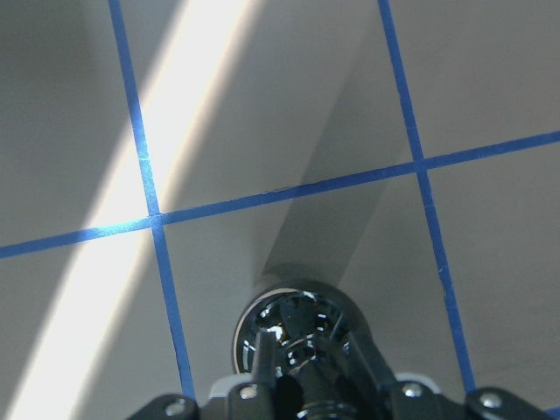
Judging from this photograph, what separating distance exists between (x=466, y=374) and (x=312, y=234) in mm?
182

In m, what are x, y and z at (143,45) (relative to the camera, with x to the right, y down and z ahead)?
(-0.125, -0.146, 0.361)

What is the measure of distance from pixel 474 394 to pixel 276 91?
0.302m

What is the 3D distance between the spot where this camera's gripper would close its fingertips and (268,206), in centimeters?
20.6

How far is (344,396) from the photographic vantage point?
0.137m

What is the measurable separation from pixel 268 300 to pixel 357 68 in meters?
0.246

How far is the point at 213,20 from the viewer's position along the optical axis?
1.192ft

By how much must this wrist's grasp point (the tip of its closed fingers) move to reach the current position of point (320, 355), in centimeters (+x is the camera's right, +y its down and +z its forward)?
(0.3, 0.1, 0.3)

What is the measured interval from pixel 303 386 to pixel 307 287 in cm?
6.8

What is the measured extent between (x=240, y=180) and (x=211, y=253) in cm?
6.8

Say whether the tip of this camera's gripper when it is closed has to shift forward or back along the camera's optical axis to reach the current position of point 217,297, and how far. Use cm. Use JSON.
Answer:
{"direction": "forward", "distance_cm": 19.0}

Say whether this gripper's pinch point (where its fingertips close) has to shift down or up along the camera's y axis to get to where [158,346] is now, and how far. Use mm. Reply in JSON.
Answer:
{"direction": "down", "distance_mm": 60}

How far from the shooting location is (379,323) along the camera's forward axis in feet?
1.157

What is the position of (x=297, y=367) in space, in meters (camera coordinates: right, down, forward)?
(0.005, 0.060, 0.154)

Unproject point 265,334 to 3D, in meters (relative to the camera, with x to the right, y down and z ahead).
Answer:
(-0.007, 0.049, 0.159)

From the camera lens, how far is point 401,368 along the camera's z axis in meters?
0.351

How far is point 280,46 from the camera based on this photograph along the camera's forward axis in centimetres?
36.4

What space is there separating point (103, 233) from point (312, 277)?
0.186m

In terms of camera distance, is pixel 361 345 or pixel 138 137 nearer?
pixel 361 345

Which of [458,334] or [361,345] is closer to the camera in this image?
[361,345]

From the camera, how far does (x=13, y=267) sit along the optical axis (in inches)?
13.68

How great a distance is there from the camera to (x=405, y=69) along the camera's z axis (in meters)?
0.365

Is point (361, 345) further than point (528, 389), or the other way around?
point (528, 389)

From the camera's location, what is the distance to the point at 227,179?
356 mm

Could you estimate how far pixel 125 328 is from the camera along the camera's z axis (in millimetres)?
347
